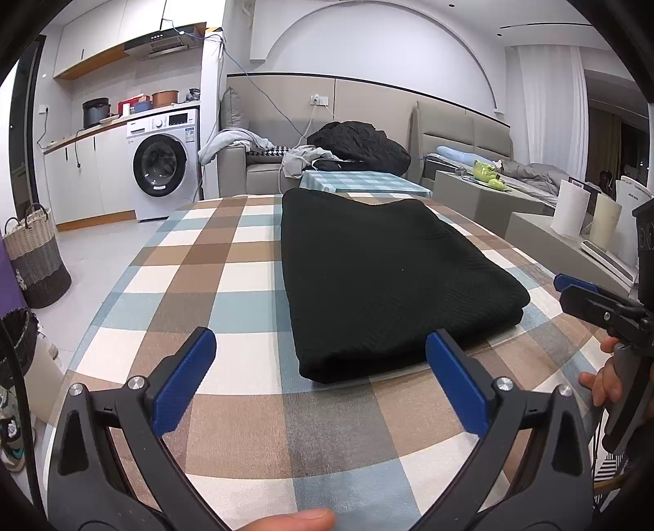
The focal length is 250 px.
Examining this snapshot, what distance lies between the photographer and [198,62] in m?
1.662

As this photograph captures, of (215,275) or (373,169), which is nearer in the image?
(215,275)

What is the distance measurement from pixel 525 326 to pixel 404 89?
2.966 m

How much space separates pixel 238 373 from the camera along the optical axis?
0.568 feet

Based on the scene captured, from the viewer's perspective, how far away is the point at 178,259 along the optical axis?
12.70 inches

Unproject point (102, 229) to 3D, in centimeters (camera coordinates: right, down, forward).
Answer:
(-182.8, -25.0, 156.1)

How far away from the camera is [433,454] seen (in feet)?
0.373

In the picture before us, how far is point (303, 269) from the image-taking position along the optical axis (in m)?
0.263

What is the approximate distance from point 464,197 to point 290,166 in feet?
3.596

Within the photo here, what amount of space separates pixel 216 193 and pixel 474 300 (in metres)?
1.793

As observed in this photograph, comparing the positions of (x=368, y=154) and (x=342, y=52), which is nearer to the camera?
(x=368, y=154)

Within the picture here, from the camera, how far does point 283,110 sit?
210.8 centimetres

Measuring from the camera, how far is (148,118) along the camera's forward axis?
134.5cm

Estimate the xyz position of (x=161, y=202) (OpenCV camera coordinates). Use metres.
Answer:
(-1.207, -0.438, 1.654)

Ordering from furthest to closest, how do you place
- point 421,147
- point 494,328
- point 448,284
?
1. point 421,147
2. point 448,284
3. point 494,328

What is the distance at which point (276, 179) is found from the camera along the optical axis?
1.618 m

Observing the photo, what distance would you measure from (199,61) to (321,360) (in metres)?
2.703

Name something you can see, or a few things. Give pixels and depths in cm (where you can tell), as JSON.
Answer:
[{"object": "woven basket", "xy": [34, 255]}, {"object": "range hood", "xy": [166, 39]}, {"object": "grey sofa", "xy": [253, 172], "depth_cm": 157.7}, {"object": "folded black garment", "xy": [388, 277], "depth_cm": 25.5}, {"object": "blue checked cloth", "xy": [363, 184], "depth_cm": 123.8}, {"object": "washing machine", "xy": [163, 164], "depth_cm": 155.9}]
